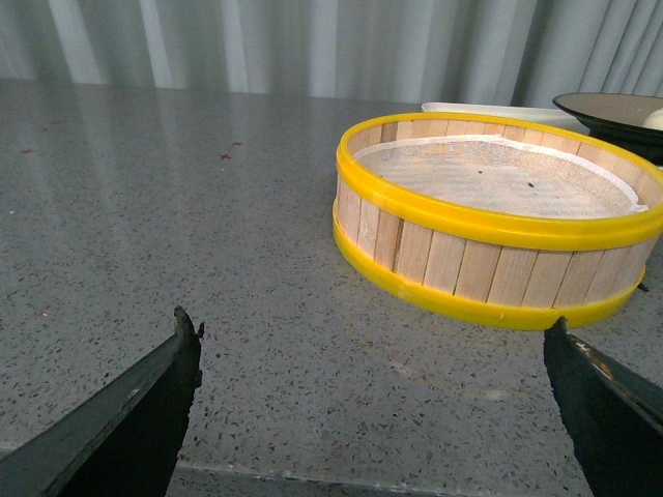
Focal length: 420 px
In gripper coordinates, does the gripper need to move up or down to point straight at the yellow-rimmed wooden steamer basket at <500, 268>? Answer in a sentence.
In the gripper's frame, pointing straight at the yellow-rimmed wooden steamer basket at <500, 268> requires the gripper to move down.
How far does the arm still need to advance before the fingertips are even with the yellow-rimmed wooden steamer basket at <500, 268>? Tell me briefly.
Around 99 mm forward.
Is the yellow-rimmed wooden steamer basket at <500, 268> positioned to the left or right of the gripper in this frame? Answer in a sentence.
It's right for the yellow-rimmed wooden steamer basket at <500, 268>.
